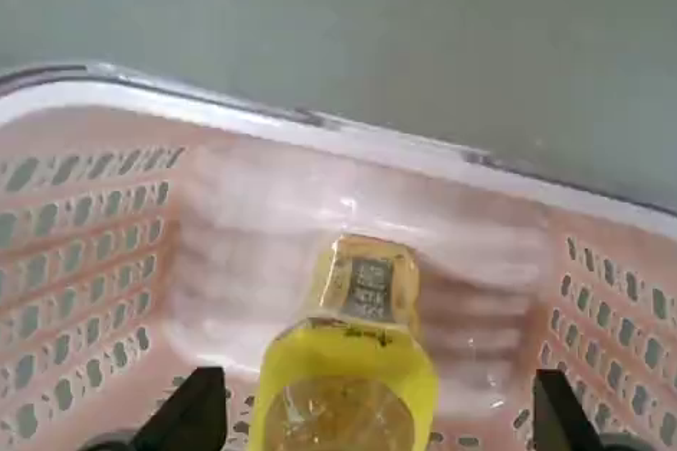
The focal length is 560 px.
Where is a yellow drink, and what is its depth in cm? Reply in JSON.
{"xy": [339, 398], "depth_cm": 16.5}
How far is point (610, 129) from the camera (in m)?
0.350
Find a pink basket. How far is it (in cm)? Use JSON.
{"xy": [638, 321], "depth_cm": 25.2}
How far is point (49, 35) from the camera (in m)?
0.325
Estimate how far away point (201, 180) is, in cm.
33.2
